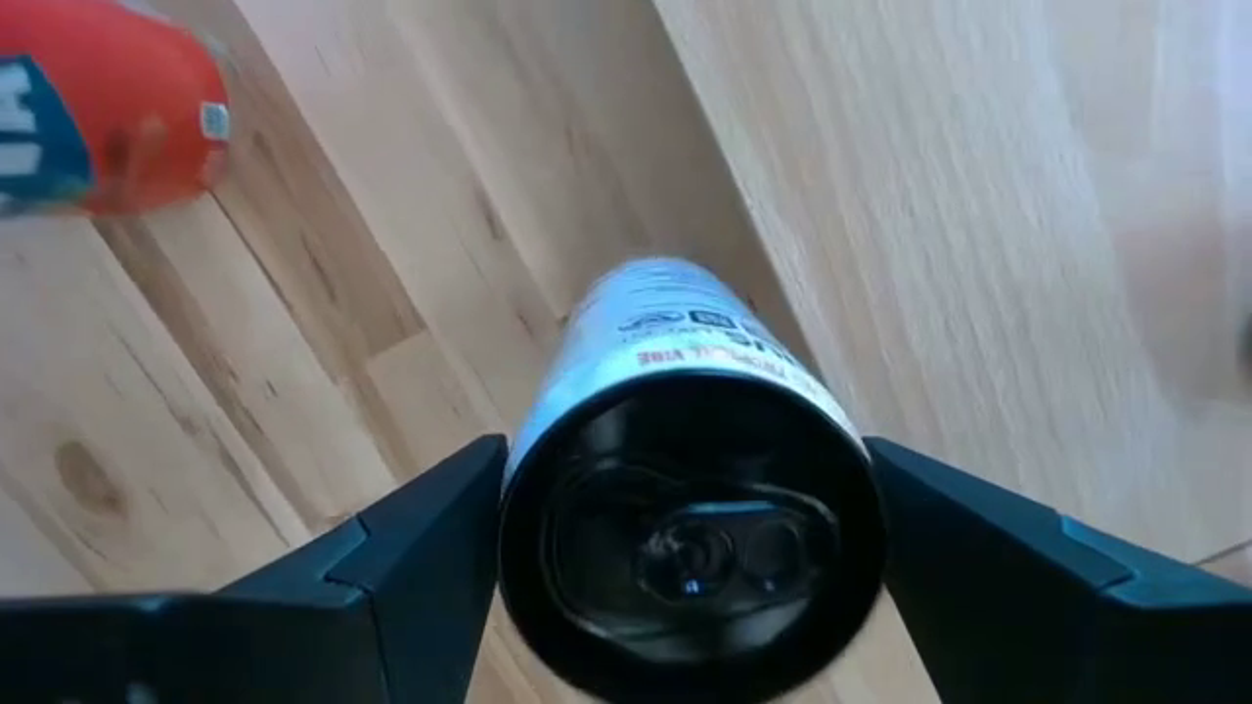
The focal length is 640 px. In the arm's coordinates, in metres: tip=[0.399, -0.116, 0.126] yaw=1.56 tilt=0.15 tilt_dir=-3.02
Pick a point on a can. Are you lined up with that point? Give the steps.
Can: at (693, 536)
Spot straight below the gripper: (698, 461)
Error right in the image ~ -0.003 m
Error up in the image ~ -0.001 m
Image right, in the arm's axes = (cos(yaw), sin(yaw)) = (cos(1.56), sin(1.56)) = (0.011, 1.000)
Image up, in the arm's axes = (-sin(yaw), cos(yaw)) = (-1.000, 0.011)
Move = error right * image right + error up * image up = -0.003 * (0.011, 1.000) + (-0.001) * (-1.000, 0.011) = (0.001, -0.003) m
Target = tip + move = (0.399, -0.116) + (0.001, -0.003) = (0.400, -0.119) m
Distance to move = sqrt(0.001**2 + (-0.003)**2) = 0.003 m
Lined up (within 0.02 m)? 0.003 < 0.02, so yes
